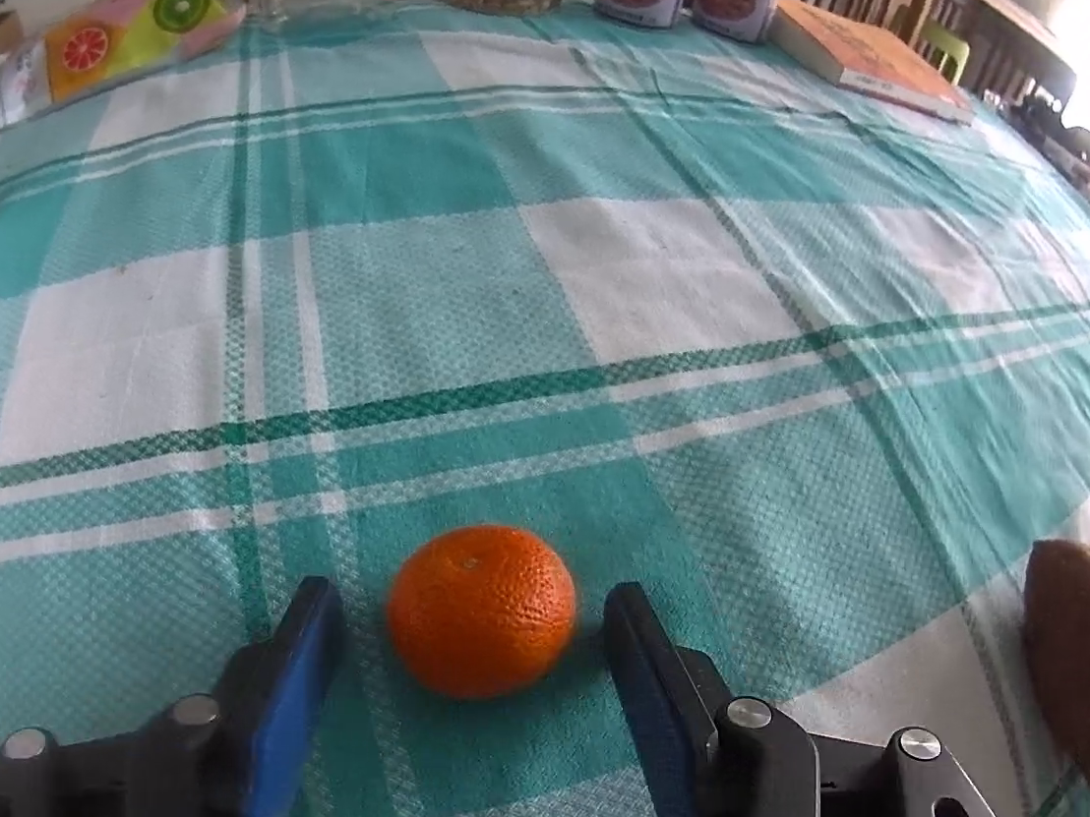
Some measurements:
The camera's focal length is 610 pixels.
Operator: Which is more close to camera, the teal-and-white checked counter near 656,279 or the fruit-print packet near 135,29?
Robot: teal-and-white checked counter
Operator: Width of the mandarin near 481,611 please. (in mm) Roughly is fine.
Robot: 34
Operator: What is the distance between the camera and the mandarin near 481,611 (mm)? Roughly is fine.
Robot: 99
